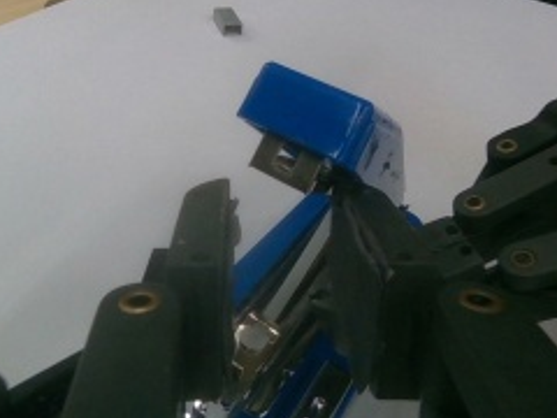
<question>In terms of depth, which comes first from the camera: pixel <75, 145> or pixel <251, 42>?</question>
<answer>Pixel <75, 145>.</answer>
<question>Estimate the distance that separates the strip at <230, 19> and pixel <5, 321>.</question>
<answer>0.234 m.</answer>
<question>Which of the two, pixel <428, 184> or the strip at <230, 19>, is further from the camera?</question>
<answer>The strip at <230, 19>.</answer>
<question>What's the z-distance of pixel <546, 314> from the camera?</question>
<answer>0.121 m.</answer>
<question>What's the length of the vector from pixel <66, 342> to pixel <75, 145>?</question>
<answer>0.100 m.</answer>
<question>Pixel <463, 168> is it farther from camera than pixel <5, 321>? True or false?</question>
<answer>True.</answer>
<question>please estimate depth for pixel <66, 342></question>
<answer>0.159 m.</answer>
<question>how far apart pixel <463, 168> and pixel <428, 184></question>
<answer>0.027 m.</answer>
